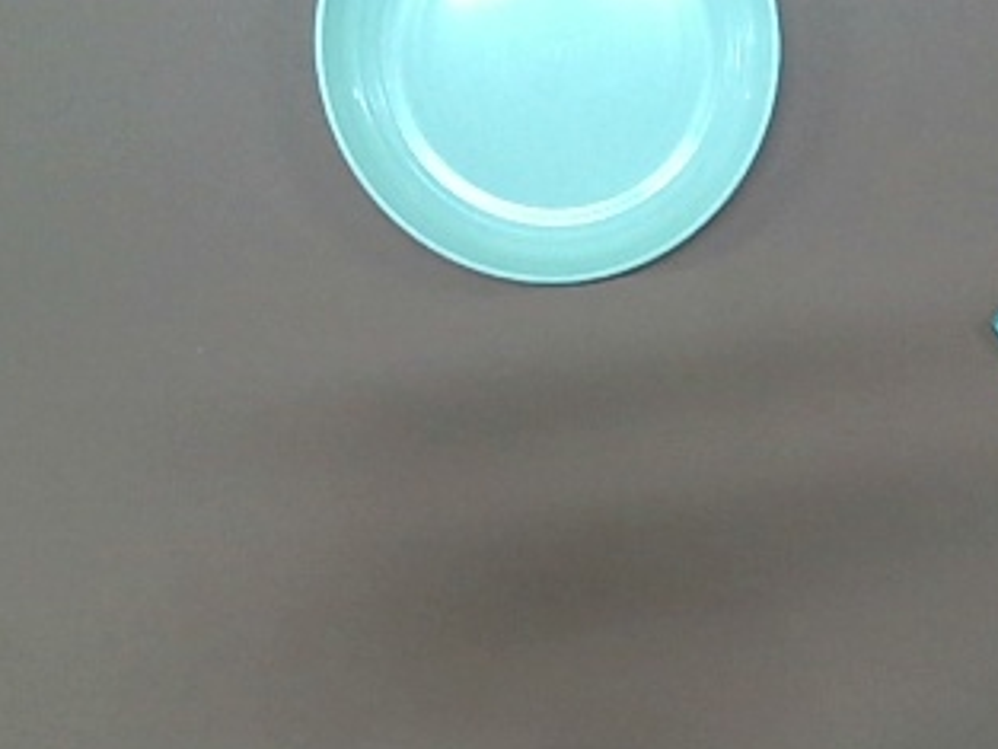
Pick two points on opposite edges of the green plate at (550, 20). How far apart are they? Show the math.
True size ≈ 19.5 cm
Edge pixels: (317, 44), (776, 44)
Size in the image = 776 − 317 = 459 px
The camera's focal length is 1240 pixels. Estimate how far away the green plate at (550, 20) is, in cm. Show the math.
Distance = focal length × true size ÷ size in the image = 1240 × 19.5 ÷ 459 = 52.7 cm
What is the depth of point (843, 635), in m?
0.609
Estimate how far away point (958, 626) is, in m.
0.608
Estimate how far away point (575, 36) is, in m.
0.539
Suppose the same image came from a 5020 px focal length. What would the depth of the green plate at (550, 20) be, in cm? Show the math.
Distance = focal length × true size ÷ size in the image = 5020 × 19.5 ÷ 459 = 213.3 cm
